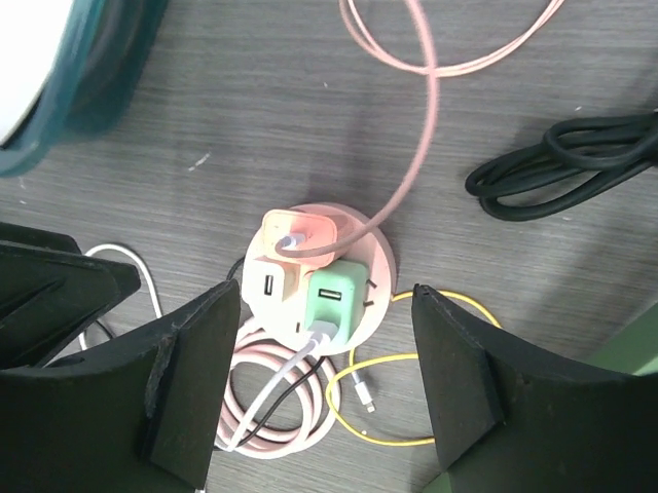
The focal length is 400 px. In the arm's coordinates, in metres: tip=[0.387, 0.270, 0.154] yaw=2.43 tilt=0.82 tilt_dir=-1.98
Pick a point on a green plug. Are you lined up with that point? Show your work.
Green plug: pixel (336, 287)
Going straight down, the gripper lands at: (377, 258)
Error right in the picture ≈ -0.011 m
Error up in the picture ≈ -0.010 m
Picture right, in the arm's axes = (cos(yaw), sin(yaw)) = (cos(2.43), sin(2.43)) = (-0.757, 0.653)
Picture up, in the arm's axes = (-sin(yaw), cos(yaw)) = (-0.653, -0.757)
Move = error right × picture right + error up × picture up = -0.011 × (-0.757, 0.653) + (-0.010) × (-0.653, -0.757) = (0.015, 0.000) m
Goal = tip + move = (0.387, 0.270) + (0.015, 0.000) = (0.402, 0.270) m
Distance to move = √(0.015² + 0.000²) = 0.015 m
Lined up (within 0.02 m)? 0.015 < 0.02, so yes
